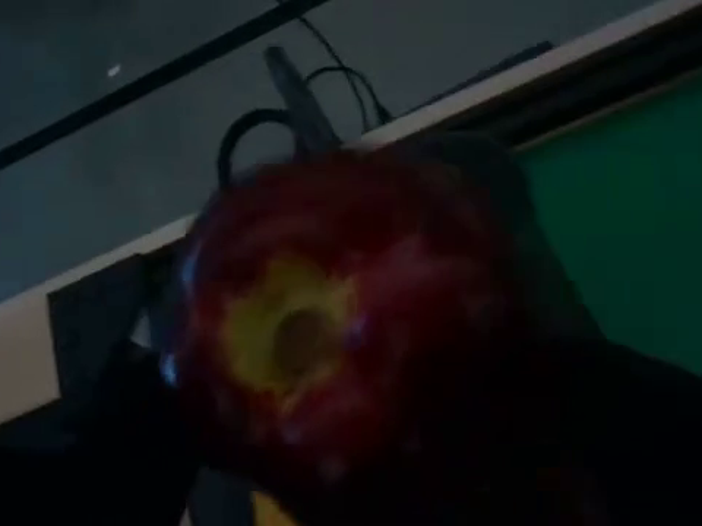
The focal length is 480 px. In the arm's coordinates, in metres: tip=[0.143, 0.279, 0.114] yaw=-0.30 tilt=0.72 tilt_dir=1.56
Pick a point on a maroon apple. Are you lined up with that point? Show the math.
Maroon apple: at (321, 307)
Where the gripper would land if lowered straight down: (396, 350)
Error right in the picture ≈ -0.007 m
Error up in the picture ≈ 0.001 m
Picture right, in the arm's axes = (cos(yaw), sin(yaw)) = (cos(-0.30), sin(-0.30)) = (0.955, -0.296)
Picture up, in the arm's axes = (-sin(yaw), cos(yaw)) = (0.296, 0.955)
Move = error right × picture right + error up × picture up = -0.007 × (0.955, -0.296) + 0.001 × (0.296, 0.955) = (-0.006, 0.003) m
New position = tip + move = (0.143, 0.279) + (-0.006, 0.003) = (0.137, 0.282) m
Length of the move = √((-0.006)² + 0.003²) = 0.007 m
Lined up (within 0.02 m)? 0.007 < 0.02, so yes
